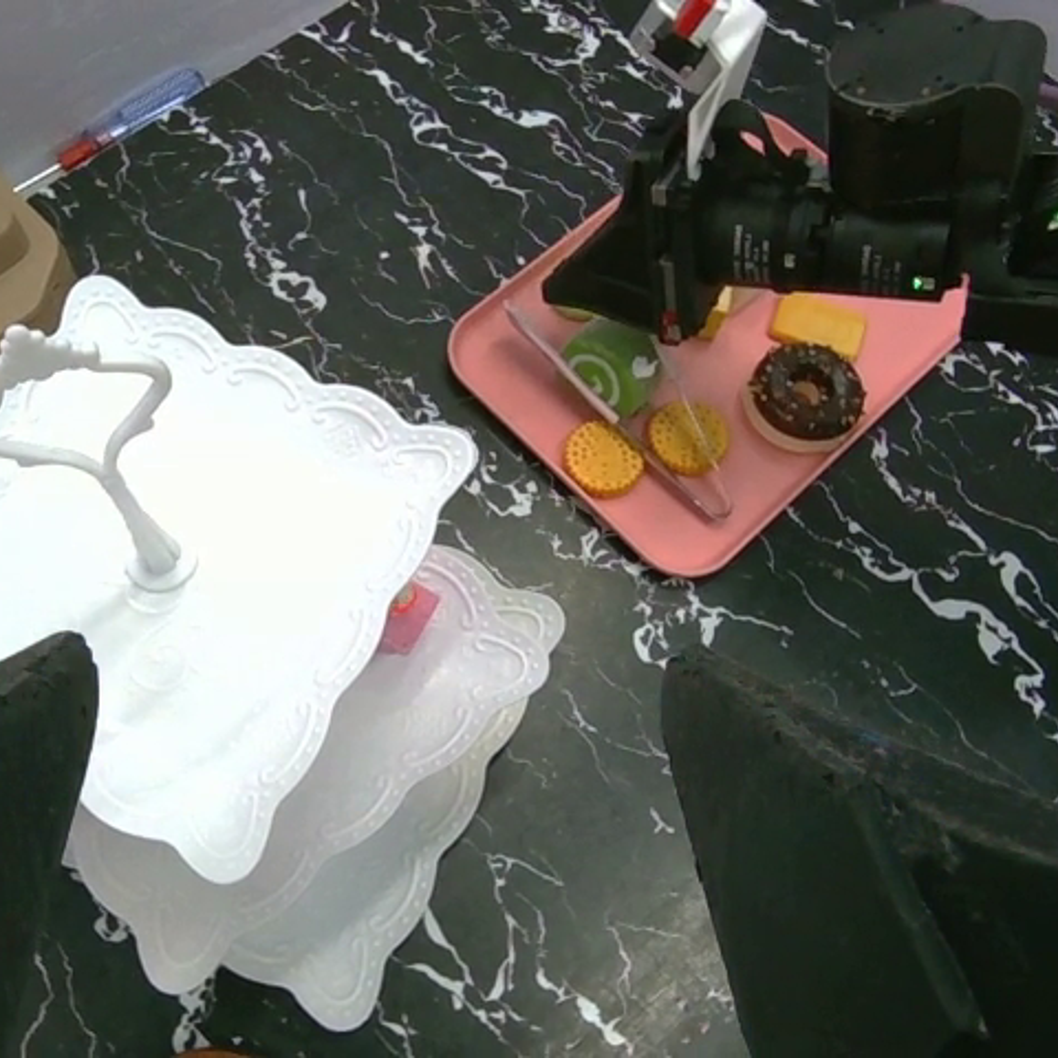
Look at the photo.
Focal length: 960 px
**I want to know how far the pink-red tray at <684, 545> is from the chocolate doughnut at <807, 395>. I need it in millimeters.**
119 millimeters

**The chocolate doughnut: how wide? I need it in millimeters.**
70 millimeters

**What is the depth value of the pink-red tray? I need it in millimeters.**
557 millimeters

